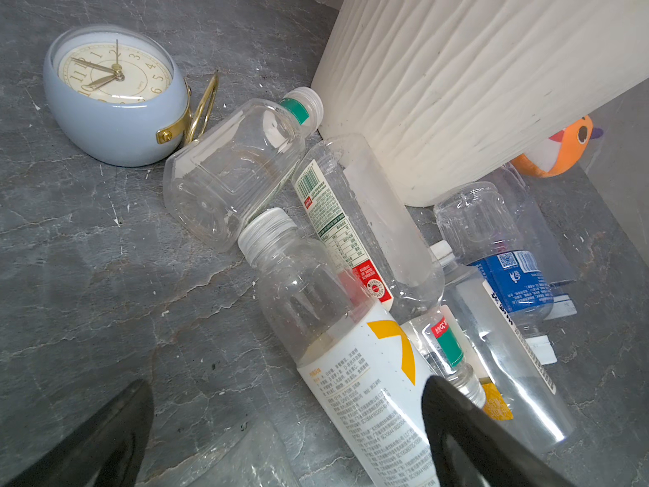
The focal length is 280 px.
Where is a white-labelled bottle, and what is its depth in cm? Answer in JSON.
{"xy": [363, 369], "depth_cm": 14.7}
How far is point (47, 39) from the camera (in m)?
0.232
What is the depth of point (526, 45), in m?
0.170
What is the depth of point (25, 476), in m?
0.061
